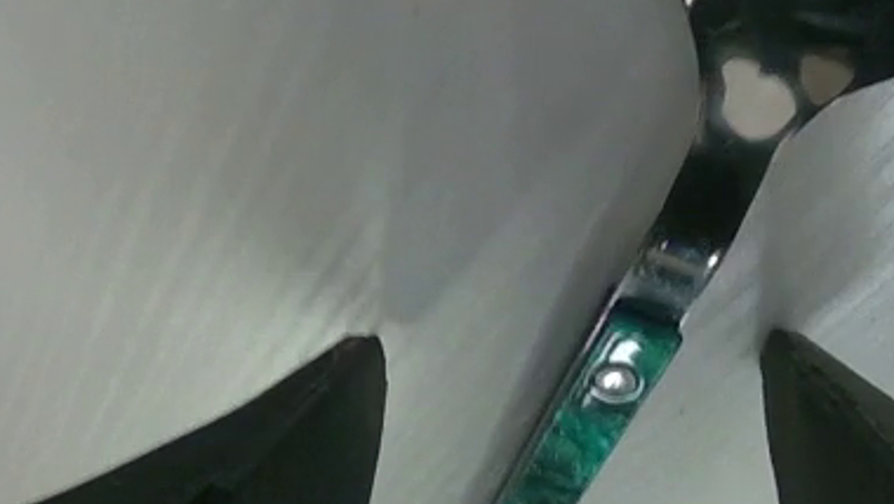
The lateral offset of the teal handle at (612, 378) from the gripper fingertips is 7mm to the right.
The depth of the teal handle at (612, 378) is 142mm.
